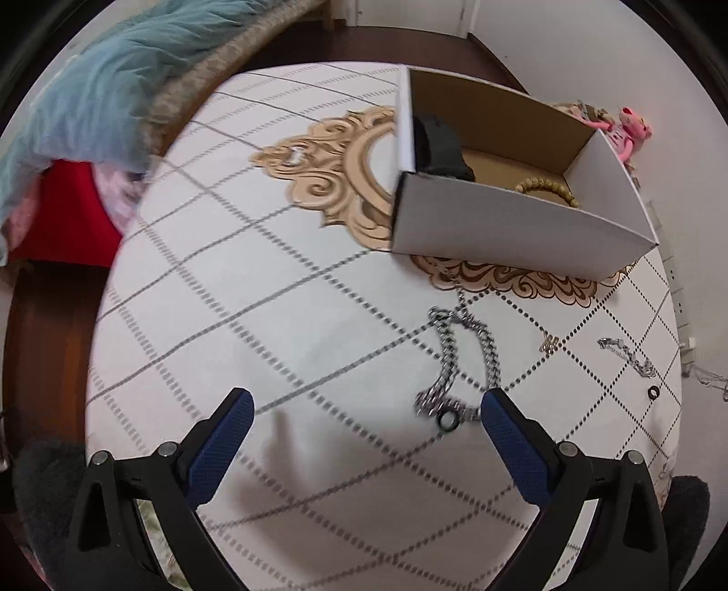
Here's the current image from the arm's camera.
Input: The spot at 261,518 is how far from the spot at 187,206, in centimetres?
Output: That's roughly 22.5 cm.
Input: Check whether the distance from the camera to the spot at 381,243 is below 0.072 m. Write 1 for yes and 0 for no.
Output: 0
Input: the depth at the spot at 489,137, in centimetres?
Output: The camera is 18.2 cm from the spot at 489,137.
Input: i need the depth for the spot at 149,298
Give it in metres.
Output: 0.154 m from the camera.
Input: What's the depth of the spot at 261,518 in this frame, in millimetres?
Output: Looks like 117 mm.
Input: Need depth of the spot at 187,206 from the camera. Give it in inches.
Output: I'd estimate 7.0 in.
